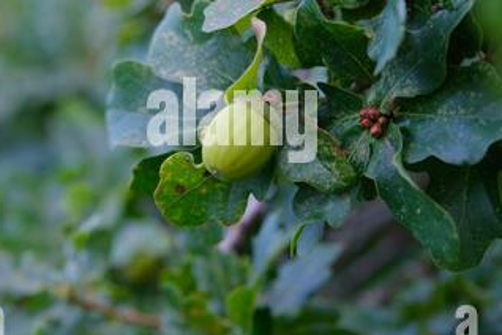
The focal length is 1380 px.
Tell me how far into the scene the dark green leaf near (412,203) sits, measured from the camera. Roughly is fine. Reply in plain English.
30 cm from the camera.
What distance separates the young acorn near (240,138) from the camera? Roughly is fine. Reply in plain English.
Close to 31 cm.
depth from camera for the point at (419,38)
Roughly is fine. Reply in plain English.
Estimated at 31 cm.
